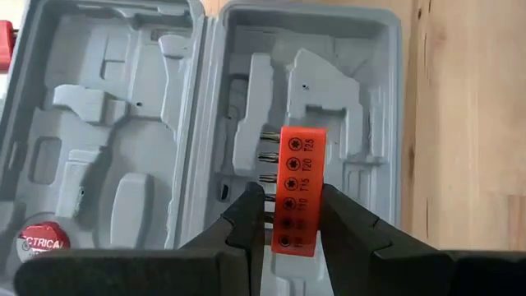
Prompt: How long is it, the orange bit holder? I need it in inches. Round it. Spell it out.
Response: Two inches.

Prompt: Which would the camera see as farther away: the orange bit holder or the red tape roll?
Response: The red tape roll.

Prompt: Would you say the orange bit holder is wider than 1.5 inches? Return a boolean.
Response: False

